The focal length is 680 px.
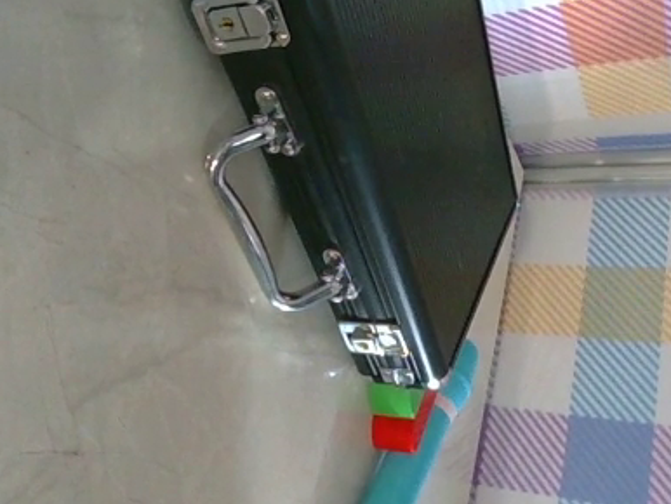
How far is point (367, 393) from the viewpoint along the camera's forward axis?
46.9 cm

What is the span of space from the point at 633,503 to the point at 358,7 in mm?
564

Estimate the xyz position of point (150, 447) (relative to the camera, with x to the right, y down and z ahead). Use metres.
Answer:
(-0.079, 0.085, 0.300)

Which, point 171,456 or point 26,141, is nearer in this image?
point 26,141

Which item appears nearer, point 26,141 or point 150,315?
point 26,141

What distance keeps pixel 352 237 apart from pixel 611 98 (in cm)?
47.0

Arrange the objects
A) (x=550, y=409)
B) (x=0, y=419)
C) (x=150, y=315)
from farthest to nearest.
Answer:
(x=550, y=409), (x=150, y=315), (x=0, y=419)

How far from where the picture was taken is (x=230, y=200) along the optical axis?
0.329 meters

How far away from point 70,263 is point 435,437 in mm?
307

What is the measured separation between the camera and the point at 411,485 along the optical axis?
1.511 ft

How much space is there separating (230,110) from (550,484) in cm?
54.0

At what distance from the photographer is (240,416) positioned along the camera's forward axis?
35.2 centimetres

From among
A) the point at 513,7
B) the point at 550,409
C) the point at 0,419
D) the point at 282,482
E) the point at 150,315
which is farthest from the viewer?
the point at 550,409

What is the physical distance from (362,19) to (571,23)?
1.254ft

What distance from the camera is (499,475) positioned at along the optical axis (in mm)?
714

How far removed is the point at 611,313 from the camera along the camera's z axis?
0.735 metres

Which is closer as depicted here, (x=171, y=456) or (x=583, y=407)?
(x=171, y=456)

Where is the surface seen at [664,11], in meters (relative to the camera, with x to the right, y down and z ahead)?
(0.288, -0.211, 0.580)

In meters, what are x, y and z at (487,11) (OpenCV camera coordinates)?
(0.142, -0.223, 0.632)

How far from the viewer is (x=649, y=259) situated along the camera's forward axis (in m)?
0.739

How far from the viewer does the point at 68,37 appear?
0.265 m

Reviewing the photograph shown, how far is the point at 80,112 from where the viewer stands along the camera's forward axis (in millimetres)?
269

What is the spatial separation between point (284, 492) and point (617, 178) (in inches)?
22.77
